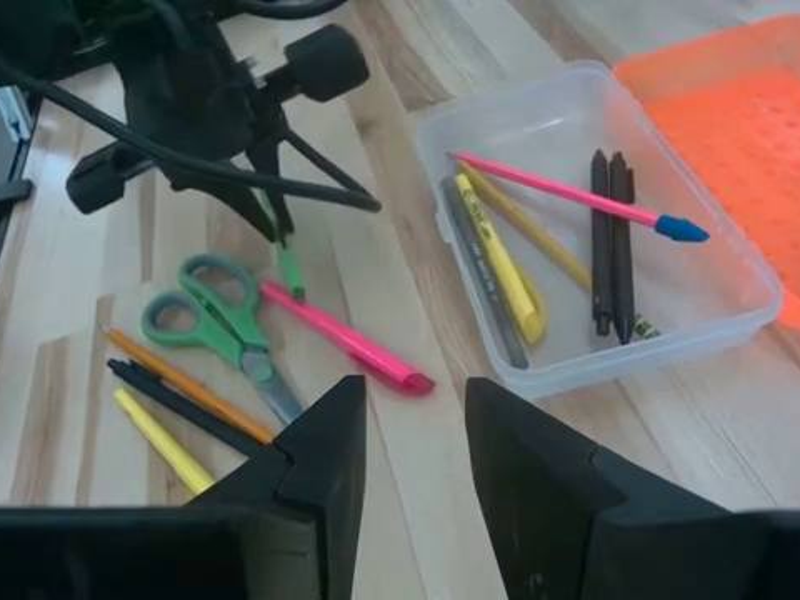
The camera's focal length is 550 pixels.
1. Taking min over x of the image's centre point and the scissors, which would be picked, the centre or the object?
The object.
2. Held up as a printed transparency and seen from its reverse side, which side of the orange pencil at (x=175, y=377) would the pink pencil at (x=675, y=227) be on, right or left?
Left.
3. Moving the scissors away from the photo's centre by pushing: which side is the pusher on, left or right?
Right.
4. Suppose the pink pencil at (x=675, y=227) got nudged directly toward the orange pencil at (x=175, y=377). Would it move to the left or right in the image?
Left.
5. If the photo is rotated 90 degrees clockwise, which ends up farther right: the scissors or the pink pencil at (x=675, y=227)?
The pink pencil.
